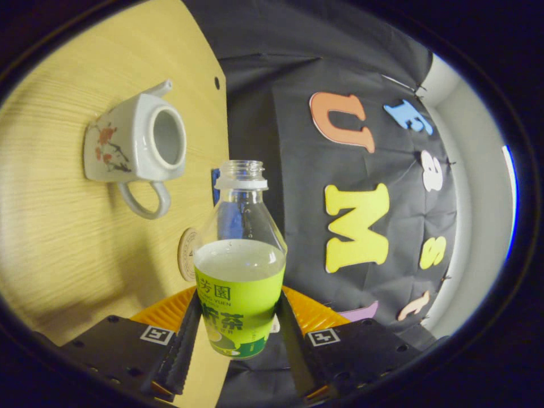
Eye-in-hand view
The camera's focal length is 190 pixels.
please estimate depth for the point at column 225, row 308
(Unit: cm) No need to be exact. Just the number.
9

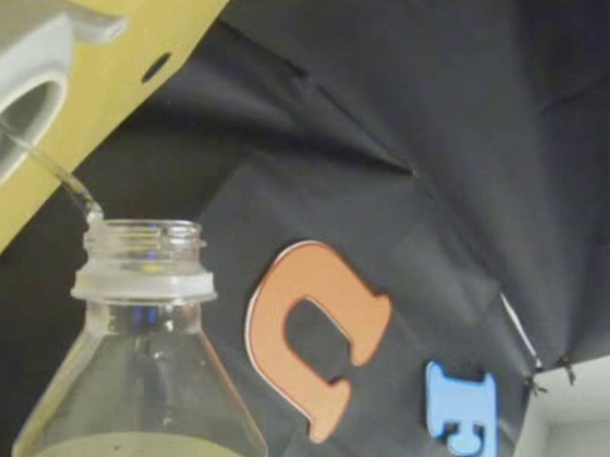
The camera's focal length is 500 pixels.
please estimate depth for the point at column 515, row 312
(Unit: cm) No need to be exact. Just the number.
140

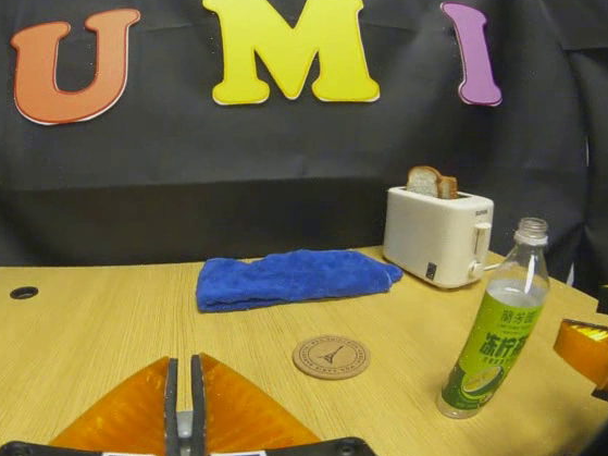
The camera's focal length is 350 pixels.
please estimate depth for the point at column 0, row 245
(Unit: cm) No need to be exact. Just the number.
54

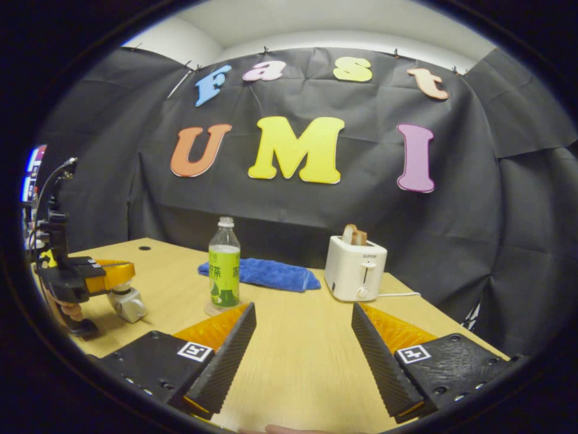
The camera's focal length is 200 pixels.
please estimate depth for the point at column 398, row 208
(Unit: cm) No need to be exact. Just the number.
61

